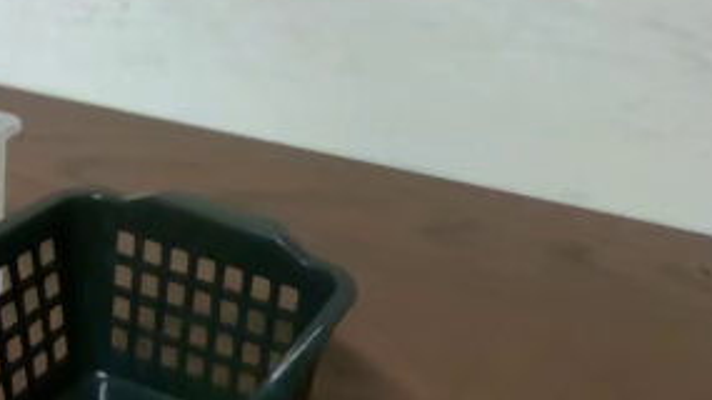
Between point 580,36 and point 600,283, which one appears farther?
point 580,36

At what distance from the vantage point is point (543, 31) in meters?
0.552

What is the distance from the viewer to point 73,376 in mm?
354

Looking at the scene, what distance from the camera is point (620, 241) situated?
0.572m

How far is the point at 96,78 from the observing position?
0.625 m

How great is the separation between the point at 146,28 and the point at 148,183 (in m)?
0.126

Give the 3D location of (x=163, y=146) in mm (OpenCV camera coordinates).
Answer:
(-132, -36, 592)

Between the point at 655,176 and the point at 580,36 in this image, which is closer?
the point at 580,36

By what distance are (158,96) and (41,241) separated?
0.315 metres

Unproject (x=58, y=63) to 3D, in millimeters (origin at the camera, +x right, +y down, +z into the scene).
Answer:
(-212, -96, 624)

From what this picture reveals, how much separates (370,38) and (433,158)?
0.099m

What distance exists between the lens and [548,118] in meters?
0.580

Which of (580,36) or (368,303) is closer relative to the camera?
(368,303)

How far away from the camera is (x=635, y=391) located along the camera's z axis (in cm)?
41.1

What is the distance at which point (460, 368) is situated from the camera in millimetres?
409

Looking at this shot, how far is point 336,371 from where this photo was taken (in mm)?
393

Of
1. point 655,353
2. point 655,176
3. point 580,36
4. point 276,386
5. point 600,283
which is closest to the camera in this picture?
point 276,386

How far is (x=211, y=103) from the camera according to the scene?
61.8 centimetres

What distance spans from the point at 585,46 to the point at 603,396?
255 millimetres

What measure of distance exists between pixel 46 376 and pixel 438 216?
0.967 feet

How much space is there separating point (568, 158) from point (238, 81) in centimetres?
24.5

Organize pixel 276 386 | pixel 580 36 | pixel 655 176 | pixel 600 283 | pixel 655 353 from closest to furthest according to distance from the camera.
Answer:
pixel 276 386, pixel 655 353, pixel 600 283, pixel 580 36, pixel 655 176

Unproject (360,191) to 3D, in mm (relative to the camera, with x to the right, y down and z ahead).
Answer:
(5, -5, 578)
